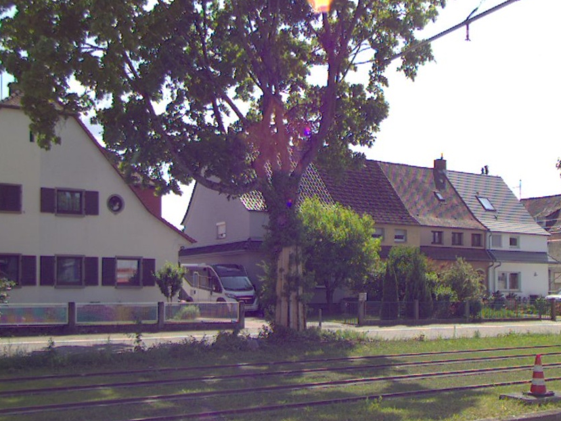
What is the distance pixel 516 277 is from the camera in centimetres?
4917

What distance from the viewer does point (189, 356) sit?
13.5 meters

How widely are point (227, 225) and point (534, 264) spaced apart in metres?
25.0

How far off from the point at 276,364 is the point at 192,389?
3.58 meters

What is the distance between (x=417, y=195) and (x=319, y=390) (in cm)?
3913

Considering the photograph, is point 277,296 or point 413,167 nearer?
point 277,296

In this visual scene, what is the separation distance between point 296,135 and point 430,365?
10334mm

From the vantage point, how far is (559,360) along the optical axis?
13473 millimetres

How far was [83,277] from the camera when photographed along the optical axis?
93.3 ft

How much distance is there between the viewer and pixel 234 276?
36.3 m

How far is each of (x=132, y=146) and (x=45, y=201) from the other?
11996 mm

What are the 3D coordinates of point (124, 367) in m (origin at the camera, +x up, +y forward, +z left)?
(-2.76, 11.96, 2.87)

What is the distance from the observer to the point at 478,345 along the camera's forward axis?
1646 centimetres

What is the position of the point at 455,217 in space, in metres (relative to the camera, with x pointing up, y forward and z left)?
(-0.55, 46.93, -12.18)

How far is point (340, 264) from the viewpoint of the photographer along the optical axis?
3465 cm

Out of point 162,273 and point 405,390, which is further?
point 162,273

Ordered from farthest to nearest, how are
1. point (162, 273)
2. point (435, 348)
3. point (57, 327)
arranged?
1. point (162, 273)
2. point (57, 327)
3. point (435, 348)

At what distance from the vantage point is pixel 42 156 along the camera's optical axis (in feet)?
91.9

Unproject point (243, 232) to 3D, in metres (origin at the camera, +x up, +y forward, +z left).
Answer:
(-1.23, 37.69, 2.09)

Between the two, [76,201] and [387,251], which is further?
[387,251]

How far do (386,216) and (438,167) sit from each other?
10797mm

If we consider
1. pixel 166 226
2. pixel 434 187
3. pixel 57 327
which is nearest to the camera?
pixel 57 327

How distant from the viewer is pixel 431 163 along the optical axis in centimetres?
5167
